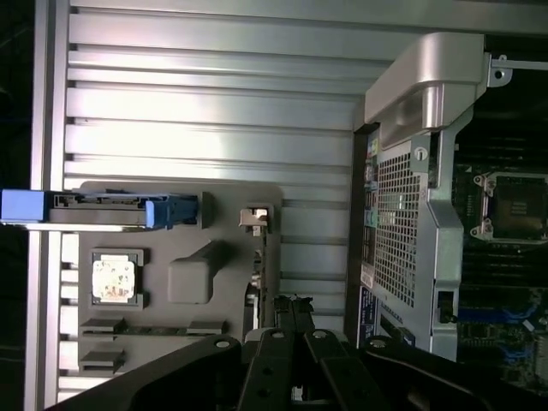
### Is the case wall located at (411, 231) further back in the scene than the gpu located at (257, 274)?
no

### Point (487, 105) further away than point (470, 114)?
yes

### From where this photo was taken, how far away is point (517, 308)?
35.9 cm

### Is point (273, 336) or is point (366, 131) the farther one from the camera?
point (366, 131)

### Does the gap between the lens and point (521, 244) exceed 50 cm?
no

### What's the 3D distance point (366, 131) to the case wall located at (411, 231)?
13.8 cm

### How far back from the lens is point (75, 262)?
36.9 cm

